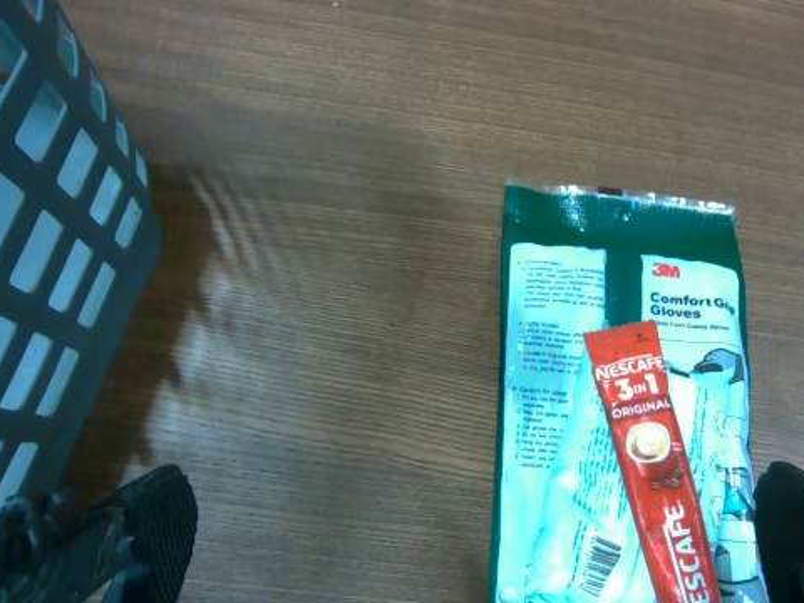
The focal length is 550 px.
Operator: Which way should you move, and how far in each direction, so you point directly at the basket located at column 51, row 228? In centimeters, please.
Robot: left by 14.3, then up by 1.5
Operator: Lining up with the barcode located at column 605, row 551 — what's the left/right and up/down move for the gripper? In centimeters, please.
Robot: right by 5.2, then down by 11.6
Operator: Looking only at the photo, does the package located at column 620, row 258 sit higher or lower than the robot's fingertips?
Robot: higher
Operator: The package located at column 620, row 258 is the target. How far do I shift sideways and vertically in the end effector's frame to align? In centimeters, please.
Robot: right by 7.6, then down by 3.5
